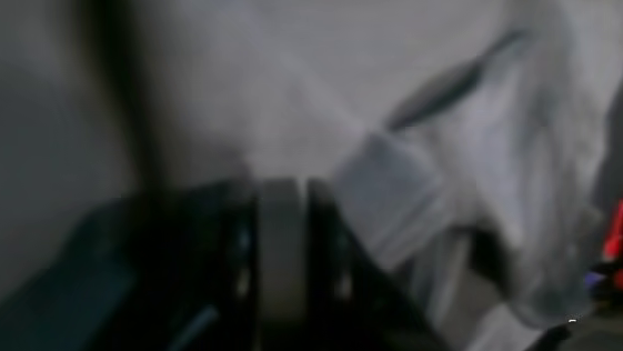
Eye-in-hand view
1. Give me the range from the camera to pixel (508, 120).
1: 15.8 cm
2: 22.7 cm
2
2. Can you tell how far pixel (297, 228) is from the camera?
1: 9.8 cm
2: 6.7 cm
1
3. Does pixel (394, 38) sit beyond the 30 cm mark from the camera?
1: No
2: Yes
1
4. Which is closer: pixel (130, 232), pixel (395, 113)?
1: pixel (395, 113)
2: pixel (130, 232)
2
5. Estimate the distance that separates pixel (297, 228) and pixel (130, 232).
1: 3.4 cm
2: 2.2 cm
1
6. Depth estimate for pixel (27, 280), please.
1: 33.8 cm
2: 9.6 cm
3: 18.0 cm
2
